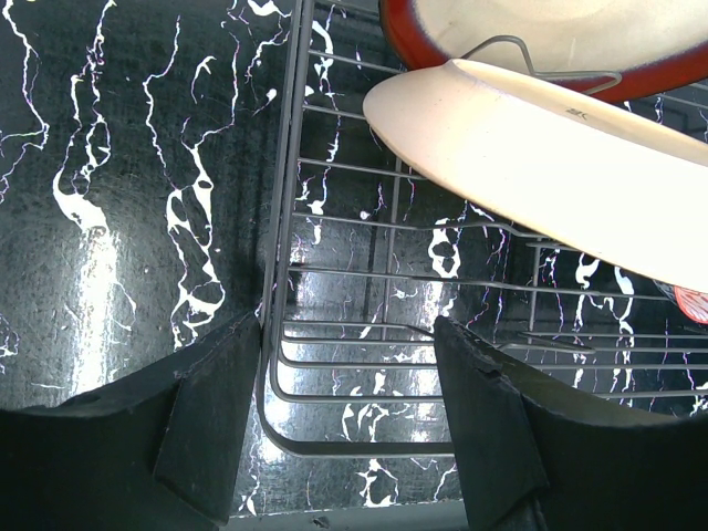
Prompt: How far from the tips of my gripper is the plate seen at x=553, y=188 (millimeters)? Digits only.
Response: 78

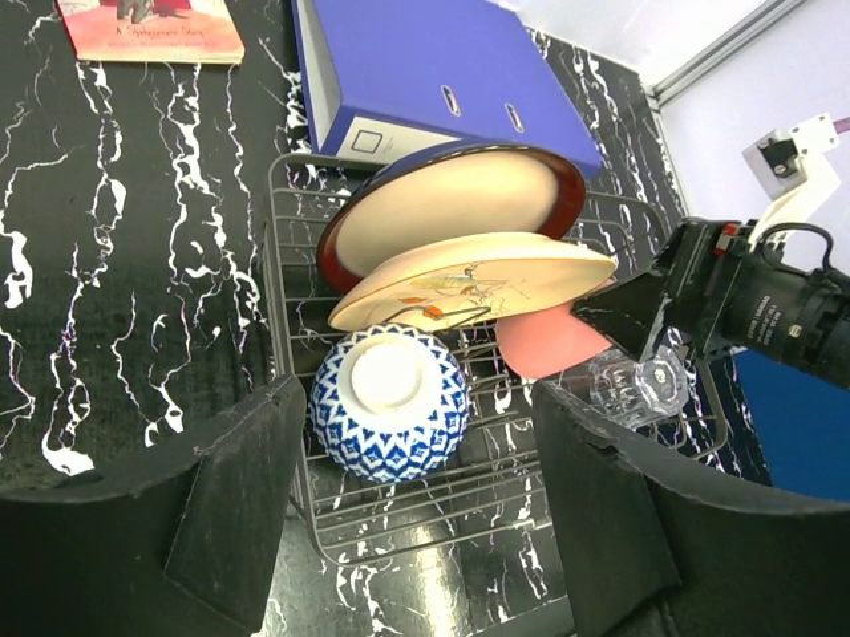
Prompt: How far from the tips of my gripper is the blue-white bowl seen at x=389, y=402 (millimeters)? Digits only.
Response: 181

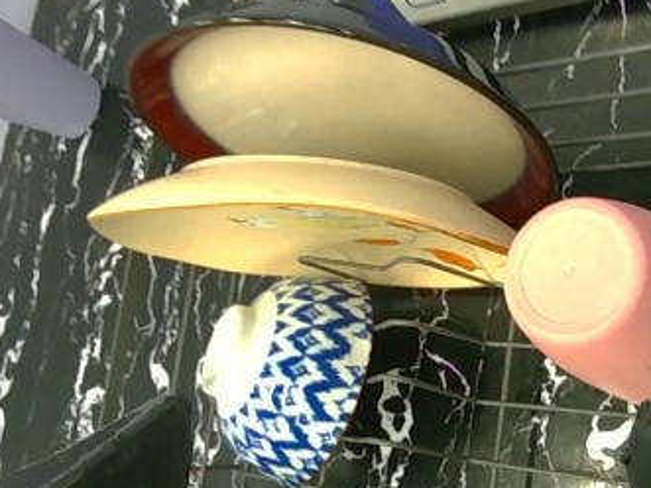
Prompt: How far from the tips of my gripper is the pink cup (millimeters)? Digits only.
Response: 126

